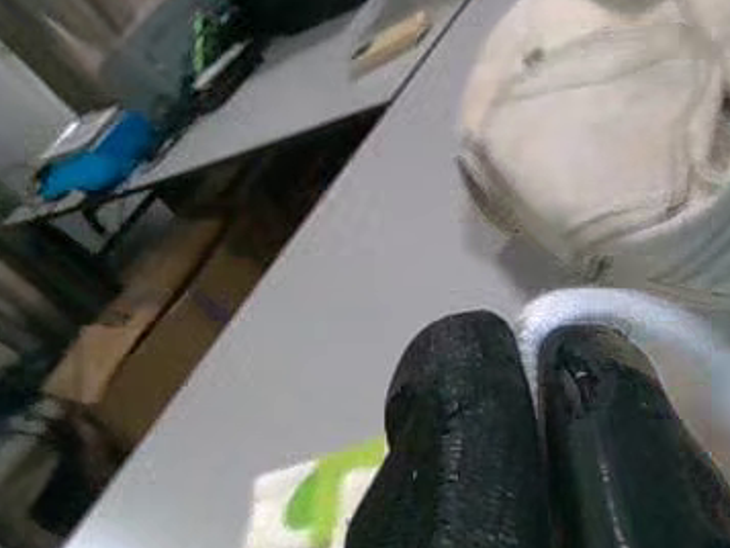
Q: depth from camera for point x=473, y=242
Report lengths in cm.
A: 60.8 cm
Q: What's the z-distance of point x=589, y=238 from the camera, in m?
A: 0.397 m
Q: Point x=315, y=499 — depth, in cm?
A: 49.7 cm
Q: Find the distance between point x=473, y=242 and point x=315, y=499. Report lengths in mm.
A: 220 mm
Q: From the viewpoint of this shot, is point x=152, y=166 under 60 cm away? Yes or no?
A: No
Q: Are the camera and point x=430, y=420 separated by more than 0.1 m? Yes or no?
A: No
